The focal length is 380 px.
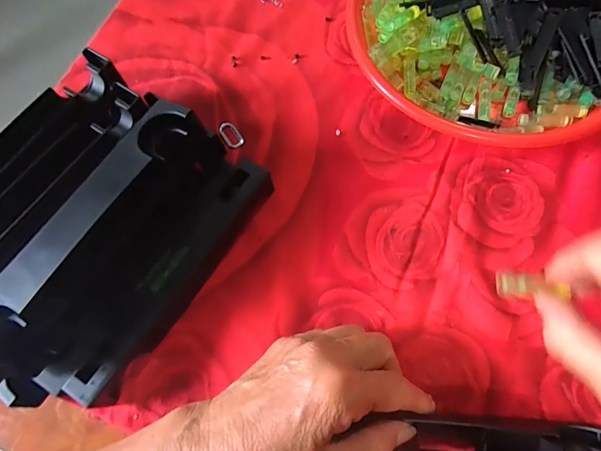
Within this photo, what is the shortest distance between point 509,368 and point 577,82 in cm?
23.1

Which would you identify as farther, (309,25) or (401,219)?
(309,25)

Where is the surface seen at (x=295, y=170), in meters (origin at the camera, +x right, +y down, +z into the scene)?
(-0.003, -0.045, 0.319)

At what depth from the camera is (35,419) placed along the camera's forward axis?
0.867ft

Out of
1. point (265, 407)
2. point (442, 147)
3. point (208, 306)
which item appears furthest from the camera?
point (442, 147)

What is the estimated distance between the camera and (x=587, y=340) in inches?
6.67

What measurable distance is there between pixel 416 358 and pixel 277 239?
134 millimetres

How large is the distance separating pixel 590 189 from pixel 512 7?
15.7cm

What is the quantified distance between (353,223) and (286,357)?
12.6 centimetres

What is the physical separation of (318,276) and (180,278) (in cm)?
9.9

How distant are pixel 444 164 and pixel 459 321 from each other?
12.8 centimetres

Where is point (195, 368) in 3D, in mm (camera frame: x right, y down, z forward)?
(-74, 102, 266)

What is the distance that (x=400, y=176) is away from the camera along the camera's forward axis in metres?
0.309

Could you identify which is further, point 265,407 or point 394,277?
point 394,277

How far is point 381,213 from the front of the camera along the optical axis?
0.984 feet

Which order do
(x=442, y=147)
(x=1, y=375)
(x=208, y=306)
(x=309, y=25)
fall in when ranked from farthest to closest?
(x=309, y=25) > (x=442, y=147) > (x=208, y=306) > (x=1, y=375)

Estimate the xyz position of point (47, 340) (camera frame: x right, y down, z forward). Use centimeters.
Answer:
(-15.5, 7.1, 23.8)

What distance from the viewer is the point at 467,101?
0.325 meters

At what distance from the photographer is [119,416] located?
256 millimetres

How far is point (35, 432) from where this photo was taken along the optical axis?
0.862ft

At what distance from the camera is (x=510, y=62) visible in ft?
1.041

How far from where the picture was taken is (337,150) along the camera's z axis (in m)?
0.324
